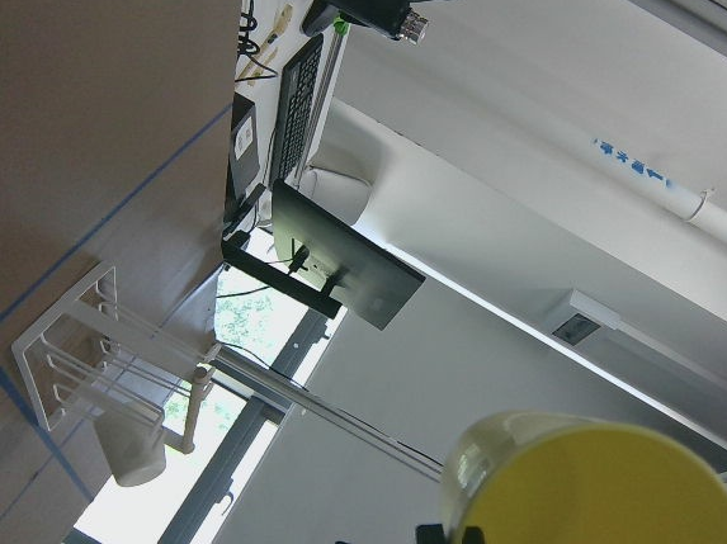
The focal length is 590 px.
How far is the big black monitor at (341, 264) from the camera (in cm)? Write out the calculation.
Real size ≈ 31.6 cm
Endpoints: (272, 218), (402, 305)
Apparent size = √((402 − 272)² + (305 − 218)²) = 156 px
Depth = focal length × real size / apparent size = 590 × 31.6 / 156 = 119.5 cm
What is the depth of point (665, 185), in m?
2.475
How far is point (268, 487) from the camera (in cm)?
235.1
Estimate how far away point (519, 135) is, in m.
2.571
